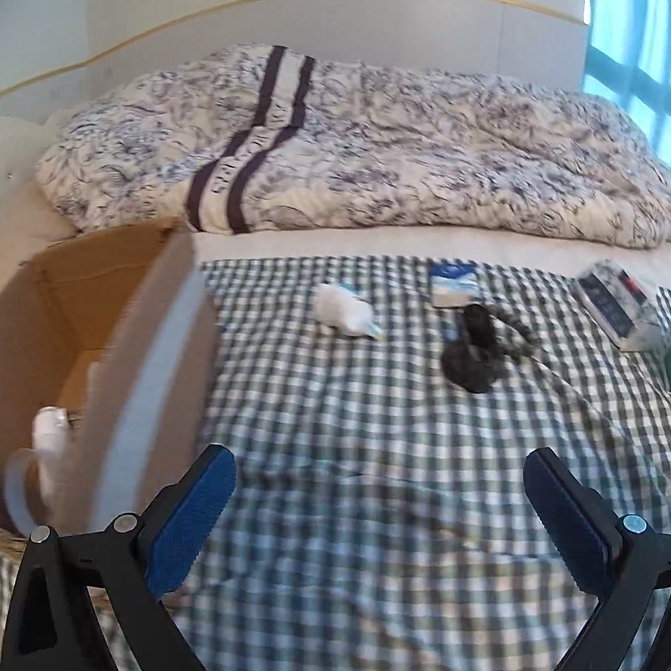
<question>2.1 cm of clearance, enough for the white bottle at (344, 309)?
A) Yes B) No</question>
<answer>B) No</answer>
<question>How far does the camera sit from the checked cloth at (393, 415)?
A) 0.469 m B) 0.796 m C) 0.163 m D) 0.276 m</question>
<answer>D) 0.276 m</answer>
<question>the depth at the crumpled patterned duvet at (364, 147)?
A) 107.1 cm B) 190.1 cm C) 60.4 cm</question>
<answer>C) 60.4 cm</answer>
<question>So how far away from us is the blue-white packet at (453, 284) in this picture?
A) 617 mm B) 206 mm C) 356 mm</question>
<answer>C) 356 mm</answer>
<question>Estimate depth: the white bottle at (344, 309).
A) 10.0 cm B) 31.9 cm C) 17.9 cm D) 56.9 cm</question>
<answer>B) 31.9 cm</answer>
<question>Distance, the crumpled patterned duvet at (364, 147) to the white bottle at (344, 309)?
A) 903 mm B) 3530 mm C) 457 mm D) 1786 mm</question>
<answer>C) 457 mm</answer>
